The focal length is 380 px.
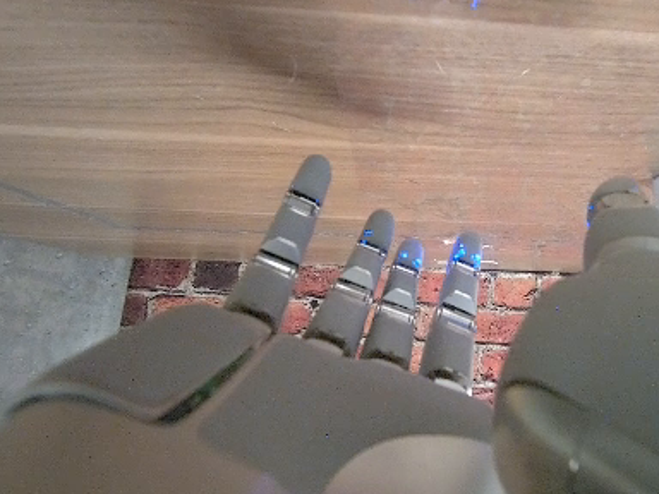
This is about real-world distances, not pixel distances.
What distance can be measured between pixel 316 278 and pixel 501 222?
17.57 inches

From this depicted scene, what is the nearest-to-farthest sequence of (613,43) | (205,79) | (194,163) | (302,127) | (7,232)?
(613,43), (205,79), (302,127), (194,163), (7,232)

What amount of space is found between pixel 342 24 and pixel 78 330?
0.848 meters

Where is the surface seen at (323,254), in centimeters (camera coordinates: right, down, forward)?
(-0.4, 1.4, 68.2)

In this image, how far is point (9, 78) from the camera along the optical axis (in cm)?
24.0

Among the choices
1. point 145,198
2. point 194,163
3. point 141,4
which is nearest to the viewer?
point 141,4

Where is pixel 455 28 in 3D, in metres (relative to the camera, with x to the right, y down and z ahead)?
(0.052, -0.082, 0.151)

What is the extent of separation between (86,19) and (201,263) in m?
0.671

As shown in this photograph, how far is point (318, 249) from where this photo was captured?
0.637 metres

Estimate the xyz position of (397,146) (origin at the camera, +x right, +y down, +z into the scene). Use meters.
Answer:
(0.047, -0.062, 0.255)

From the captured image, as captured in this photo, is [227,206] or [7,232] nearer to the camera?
[227,206]

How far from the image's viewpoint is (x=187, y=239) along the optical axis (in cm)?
62.8

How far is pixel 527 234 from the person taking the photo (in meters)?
0.439

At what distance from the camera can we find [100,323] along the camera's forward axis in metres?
0.849

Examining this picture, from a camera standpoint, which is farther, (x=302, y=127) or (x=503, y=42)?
(x=302, y=127)

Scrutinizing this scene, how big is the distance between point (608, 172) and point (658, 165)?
3.2cm

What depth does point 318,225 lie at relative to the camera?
48.0cm

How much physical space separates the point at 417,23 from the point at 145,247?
0.672 m

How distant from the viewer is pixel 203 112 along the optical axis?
24.5cm

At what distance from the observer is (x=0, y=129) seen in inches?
11.99

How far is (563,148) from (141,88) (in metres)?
0.246

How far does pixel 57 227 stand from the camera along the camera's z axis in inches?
23.95
